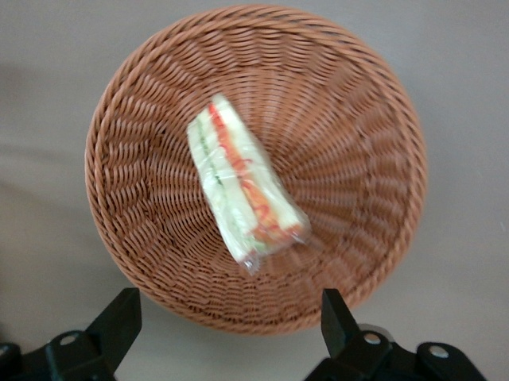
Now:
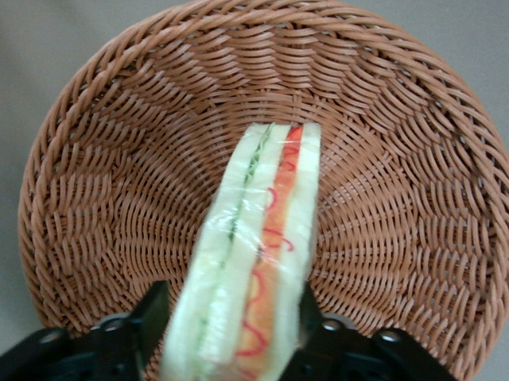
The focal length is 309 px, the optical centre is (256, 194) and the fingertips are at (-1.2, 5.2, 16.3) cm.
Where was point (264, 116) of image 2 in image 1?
[190, 115]
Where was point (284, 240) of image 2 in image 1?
[244, 160]
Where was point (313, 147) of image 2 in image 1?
[225, 106]
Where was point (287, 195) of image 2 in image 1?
[229, 140]
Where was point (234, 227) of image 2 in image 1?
[217, 176]
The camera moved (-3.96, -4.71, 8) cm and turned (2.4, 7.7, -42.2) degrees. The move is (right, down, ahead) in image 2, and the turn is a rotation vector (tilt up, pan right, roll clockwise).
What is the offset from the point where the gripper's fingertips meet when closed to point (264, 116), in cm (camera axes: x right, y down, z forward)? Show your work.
Match in image 1: (190, 115)
Lens distortion: small
With the camera's turn undone = (190, 115) rotated by (-2.4, -7.7, 42.2) degrees = (218, 87)
Parallax in x = 218 − 264 = -46 px
Pixels from centre = 218 − 256 = -38 px
Depth = (focal length × move right − pixels from centre × move ahead) / parallax = (309 × (-3.96) − (-38) × 8) / (-46) = (-1223.64 − (-304)) / (-46) = -919.64 / (-46) = 20.0 cm
Right of the camera = (x − centre x) × depth / focal length = (264 − 256) × 20.0 / 309 = 0.5 cm
Down from the camera = (y − centre y) × depth / focal length = (116 − 194) × 20.0 / 309 = -5.0 cm
From the fingertips = (right, down, depth) − fingertips = (0.5, -5.0, 20.0) − (-1.2, 5.2, 16.3) = (1.7, -10.2, 3.7) cm
Would the fingertips close on that exact spot? no
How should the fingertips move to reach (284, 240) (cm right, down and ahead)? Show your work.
Match in image 1: (244, 160)
Lens distortion: small
With the camera's turn undone = (244, 160) rotated by (-2.4, -7.7, 42.2) degrees = (227, 158)
Parallax in y = 158 − 240 = -82 px
Pixels from centre = 158 − 194 = -36 px
Depth = (focal length × move down − pixels from centre × move ahead) / parallax = (309 × (-4.71) − (-36) × 8) / (-82) = (-1455.39 − (-288)) / (-82) = -1167.39 / (-82) = 14.2 cm
Right of the camera = (x − centre x) × depth / focal length = (284 − 256) × 14.2 / 309 = 1.3 cm
Down from the camera = (y − centre y) × depth / focal length = (240 − 194) × 14.2 / 309 = 2.1 cm
From the fingertips = (right, down, depth) − fingertips = (1.3, 2.1, 14.2) − (-1.2, 5.2, 16.3) = (2.5, -3.1, -2.1) cm
Would the fingertips close on that exact spot? no
